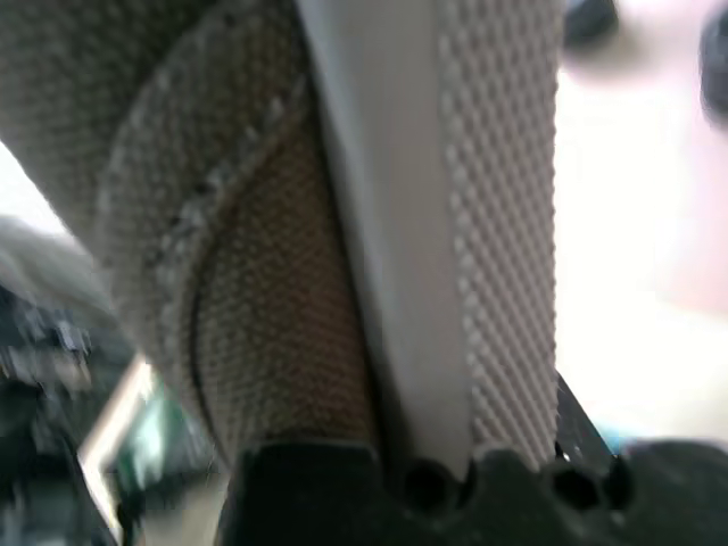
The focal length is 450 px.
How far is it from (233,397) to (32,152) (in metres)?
0.042

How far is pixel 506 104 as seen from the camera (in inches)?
2.23

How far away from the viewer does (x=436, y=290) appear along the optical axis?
64mm

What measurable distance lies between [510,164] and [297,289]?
0.033m

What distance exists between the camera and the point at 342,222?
0.063m

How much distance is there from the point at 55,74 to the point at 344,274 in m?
0.043

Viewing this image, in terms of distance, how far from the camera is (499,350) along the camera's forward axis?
0.070m

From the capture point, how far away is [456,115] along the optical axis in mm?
55

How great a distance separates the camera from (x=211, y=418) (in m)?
0.070

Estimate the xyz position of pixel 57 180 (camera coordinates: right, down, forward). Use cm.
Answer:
(-3.9, -1.2, 5.7)

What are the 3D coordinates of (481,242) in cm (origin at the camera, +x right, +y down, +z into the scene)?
(1.7, -0.4, 6.2)

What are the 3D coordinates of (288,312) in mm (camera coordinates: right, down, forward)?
(-10, 6, 63)

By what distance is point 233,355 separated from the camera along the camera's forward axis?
0.064 m

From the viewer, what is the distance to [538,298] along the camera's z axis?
7.0 cm

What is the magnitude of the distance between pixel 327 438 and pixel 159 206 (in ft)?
0.137

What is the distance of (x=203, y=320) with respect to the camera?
0.062 m

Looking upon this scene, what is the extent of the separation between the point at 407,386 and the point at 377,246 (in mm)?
24
